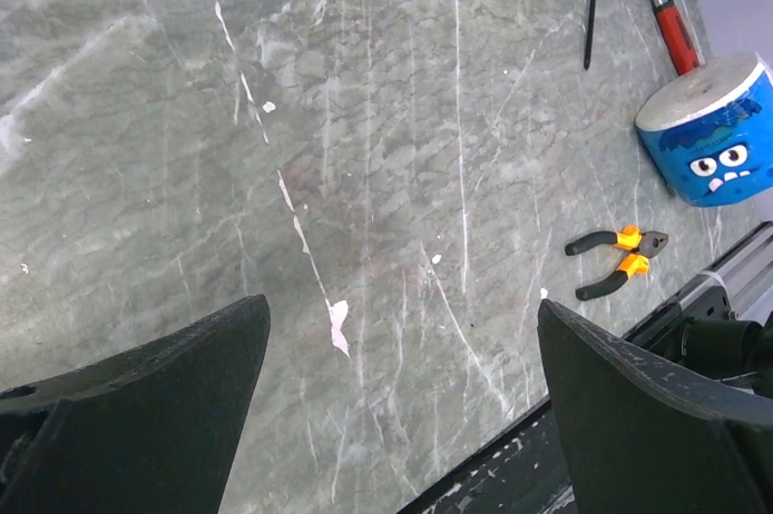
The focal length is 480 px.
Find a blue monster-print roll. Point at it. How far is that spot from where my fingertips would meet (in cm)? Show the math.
Where the fingertips would meet: at (401, 308), depth ~ 14.9 cm
Blue monster-print roll: at (712, 121), depth ~ 41.2 cm
Ahead = object depth - fingertip depth = 41.2 - 14.9 = 26.3 cm
Right of the fingertips ~ 25.8 cm
Down from the fingertips ~ -13.0 cm
Straight-line distance = sqrt(ahead**2 + right**2 + down**2) = sqrt(26.3**2 + 25.8**2 + (-13.0)**2) = 39.1 cm
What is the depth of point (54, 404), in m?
0.065
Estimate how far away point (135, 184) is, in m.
0.235
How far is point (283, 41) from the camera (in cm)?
28.7
